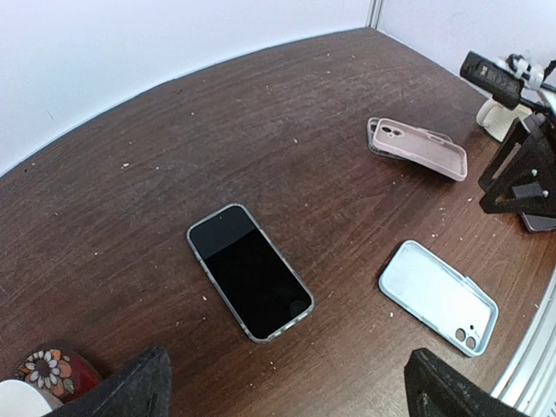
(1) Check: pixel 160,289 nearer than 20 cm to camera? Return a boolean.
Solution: False
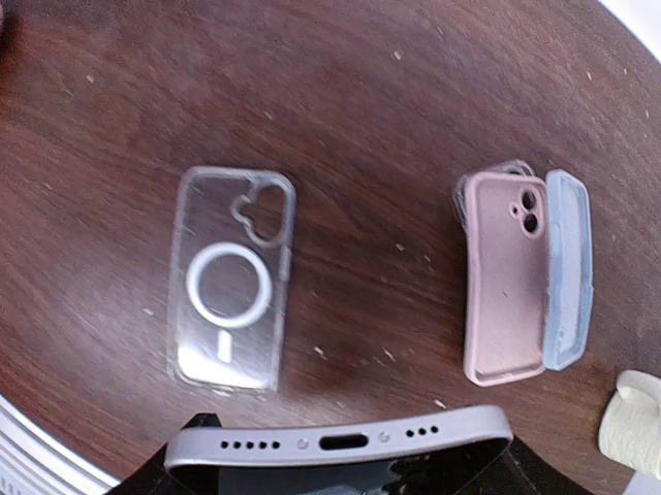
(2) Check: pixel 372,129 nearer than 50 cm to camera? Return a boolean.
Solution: True
